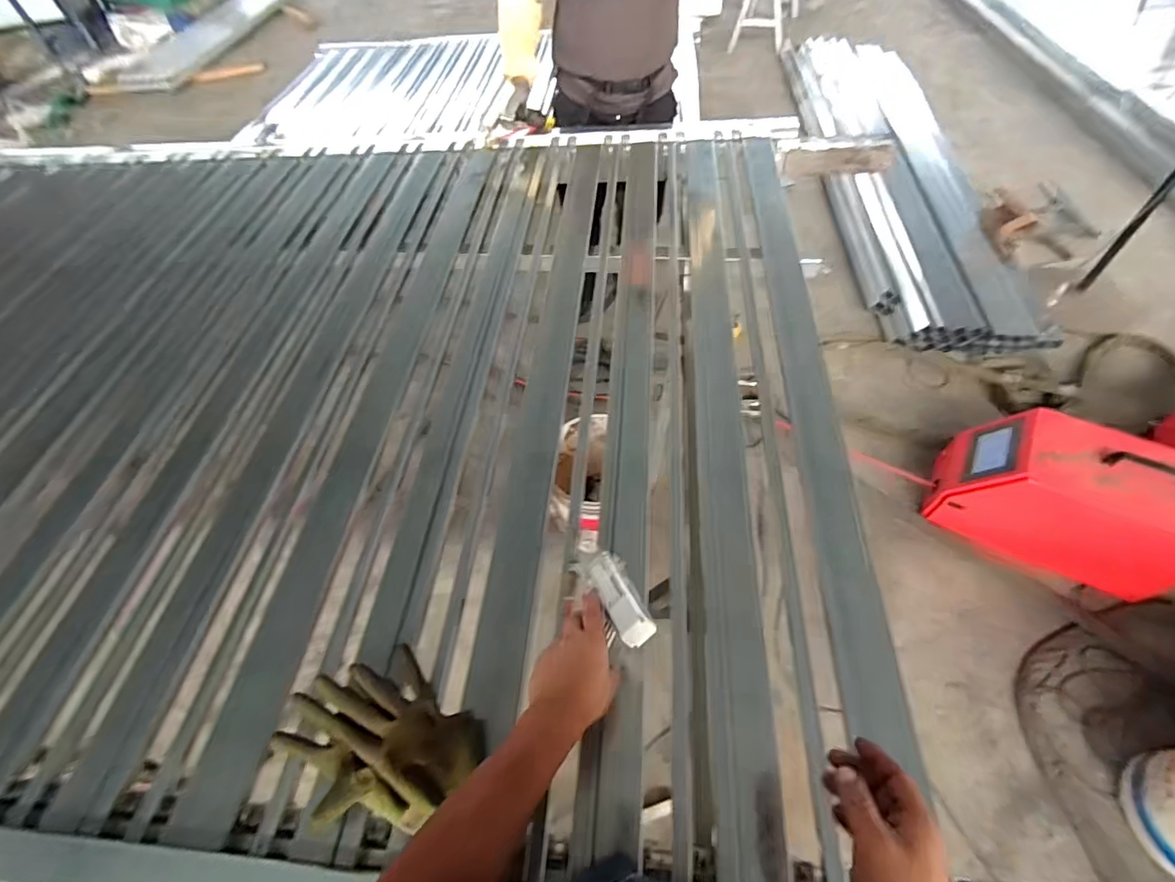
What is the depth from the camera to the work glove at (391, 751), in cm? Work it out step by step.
Edge pixels: (311, 821), (437, 699)
Real span across the line of sight: about 20.7 cm
Span in pixels = sqrt((437 - 311)^2 + (821 - 699)^2) = 175 px
Focal length: about 510 px
Distance from the camera = focal length * real span / span in pixels = 510 * 20.7 / 175 = 60.3 cm
